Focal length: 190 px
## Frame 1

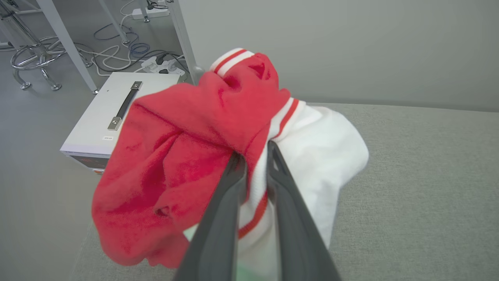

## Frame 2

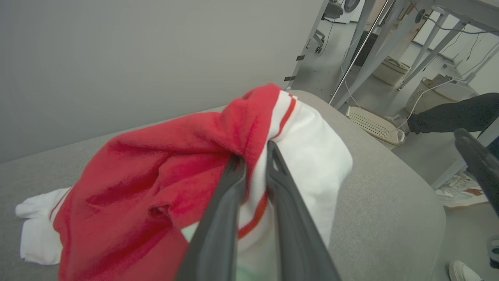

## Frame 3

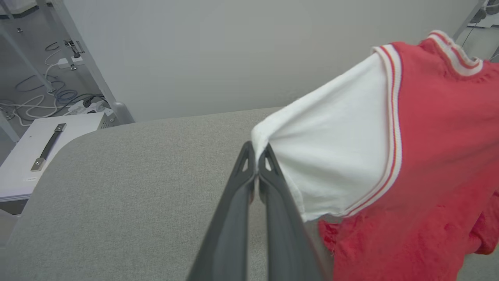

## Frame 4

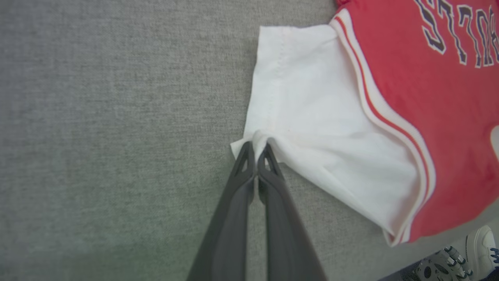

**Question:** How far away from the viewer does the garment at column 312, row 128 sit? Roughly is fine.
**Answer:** 0.11 meters

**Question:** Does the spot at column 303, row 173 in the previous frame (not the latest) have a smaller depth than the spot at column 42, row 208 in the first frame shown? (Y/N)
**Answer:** Y

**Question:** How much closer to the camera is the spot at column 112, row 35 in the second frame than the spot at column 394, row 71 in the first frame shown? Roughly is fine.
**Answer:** 0.10 meters

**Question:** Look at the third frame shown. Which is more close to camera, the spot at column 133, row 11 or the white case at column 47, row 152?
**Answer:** The spot at column 133, row 11

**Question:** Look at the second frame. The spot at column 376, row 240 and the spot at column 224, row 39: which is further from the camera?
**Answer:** The spot at column 224, row 39

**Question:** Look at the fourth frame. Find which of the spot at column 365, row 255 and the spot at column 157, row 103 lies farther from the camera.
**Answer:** The spot at column 365, row 255

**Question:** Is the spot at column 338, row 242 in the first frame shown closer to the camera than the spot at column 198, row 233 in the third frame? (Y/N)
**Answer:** Y

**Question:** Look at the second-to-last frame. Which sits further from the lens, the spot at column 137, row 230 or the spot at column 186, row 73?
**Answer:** The spot at column 186, row 73

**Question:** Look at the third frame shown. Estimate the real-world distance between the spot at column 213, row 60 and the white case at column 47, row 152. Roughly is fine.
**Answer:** 0.61 meters

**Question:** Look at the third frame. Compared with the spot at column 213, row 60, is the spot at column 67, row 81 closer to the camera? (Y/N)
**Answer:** N

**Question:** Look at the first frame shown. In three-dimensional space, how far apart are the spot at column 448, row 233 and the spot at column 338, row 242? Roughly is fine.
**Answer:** 0.14 meters

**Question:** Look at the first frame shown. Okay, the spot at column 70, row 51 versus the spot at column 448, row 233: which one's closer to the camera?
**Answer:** The spot at column 448, row 233

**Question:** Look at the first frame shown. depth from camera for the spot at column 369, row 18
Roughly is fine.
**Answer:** 0.40 meters

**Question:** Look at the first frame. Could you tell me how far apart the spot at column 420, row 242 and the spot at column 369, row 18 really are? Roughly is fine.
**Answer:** 0.43 meters

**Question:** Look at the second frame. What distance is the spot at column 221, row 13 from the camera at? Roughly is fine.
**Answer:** 0.47 meters

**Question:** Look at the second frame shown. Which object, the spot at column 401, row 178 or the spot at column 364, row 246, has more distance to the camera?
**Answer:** The spot at column 401, row 178

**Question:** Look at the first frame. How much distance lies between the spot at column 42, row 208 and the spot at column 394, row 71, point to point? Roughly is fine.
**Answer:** 1.18 meters

